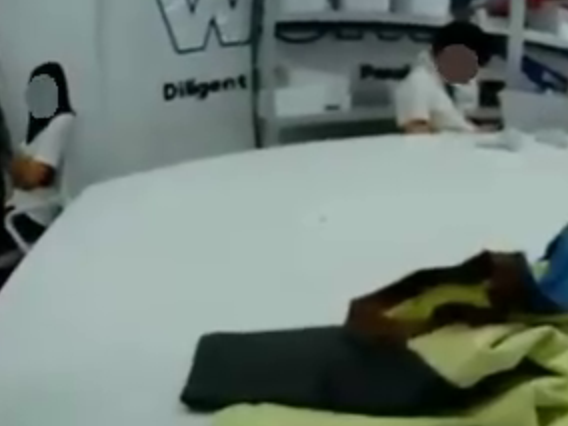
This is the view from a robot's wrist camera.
Depth to the spot at (217, 111), please.

264 cm

I want to know how far the spot at (283, 221) is from the camera.

58 cm

Looking at this photo, is the spot at (119, 73) or the spot at (391, 79) farther from where the picture was taken?

the spot at (391, 79)

Which lies at a shorter distance from the camera: the spot at (185, 301) or the spot at (215, 99)?

the spot at (185, 301)

What's the distance from my viewpoint to the spot at (309, 159)?

95 cm

The spot at (215, 99) is how far from the spot at (309, 159)?

184 cm

